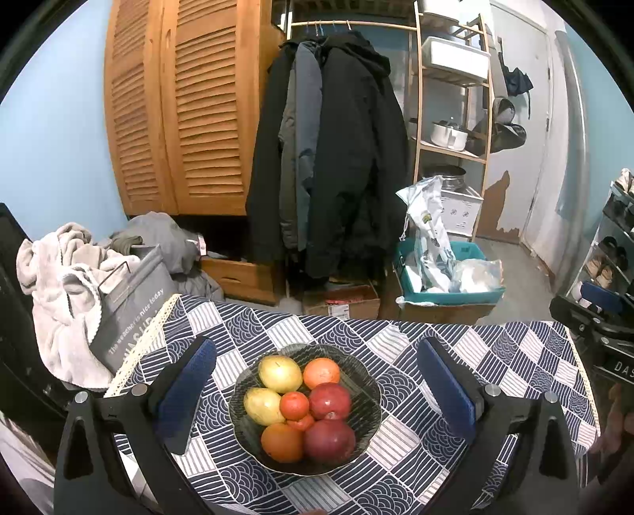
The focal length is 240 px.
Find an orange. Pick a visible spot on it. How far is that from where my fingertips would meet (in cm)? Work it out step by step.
Where the fingertips would meet: pixel (314, 330), depth: about 13.1 cm
Orange: pixel (322, 372), depth: about 38.0 cm
Ahead = object depth - fingertip depth = 38.0 - 13.1 = 24.9 cm
Right of the fingertips: about 1.2 cm
Down from the fingertips: about 14.2 cm
Total distance = sqrt(ahead^2 + right^2 + down^2) = sqrt(24.9^2 + 1.2^2 + 14.2^2) = 28.7 cm
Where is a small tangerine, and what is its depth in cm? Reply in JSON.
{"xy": [294, 405], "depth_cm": 31.0}
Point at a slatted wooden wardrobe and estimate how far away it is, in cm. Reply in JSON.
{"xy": [178, 107], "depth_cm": 59.8}
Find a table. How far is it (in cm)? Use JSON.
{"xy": [515, 357], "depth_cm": 40.5}
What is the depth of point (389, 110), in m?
0.581
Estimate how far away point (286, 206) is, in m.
0.673
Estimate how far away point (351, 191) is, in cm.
60.2
